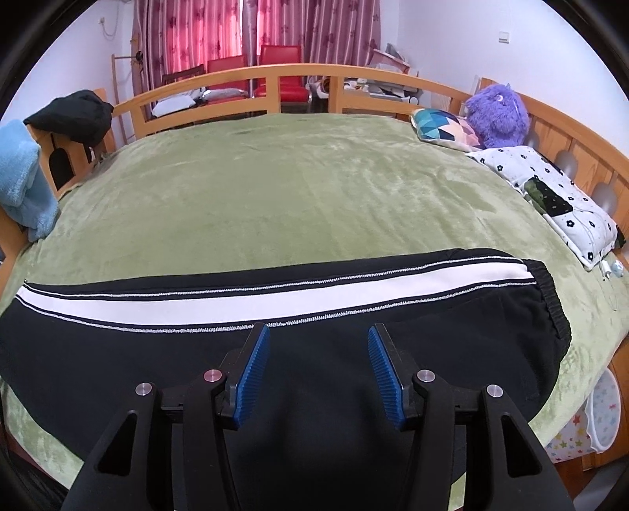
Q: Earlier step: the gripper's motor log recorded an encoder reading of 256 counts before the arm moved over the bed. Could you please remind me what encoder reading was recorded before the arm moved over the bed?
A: 256 counts
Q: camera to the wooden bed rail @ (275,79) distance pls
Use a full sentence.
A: The range from the camera to the wooden bed rail @ (275,79) is 765 millimetres.
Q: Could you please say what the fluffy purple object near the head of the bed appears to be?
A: It appears to be a plush toy.
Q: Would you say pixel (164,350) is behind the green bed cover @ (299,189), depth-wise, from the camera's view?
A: no
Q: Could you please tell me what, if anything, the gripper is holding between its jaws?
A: The gripper's jaws are open and not holding anything.
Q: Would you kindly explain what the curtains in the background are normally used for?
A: They are normally used to cover a window and block light or give privacy.
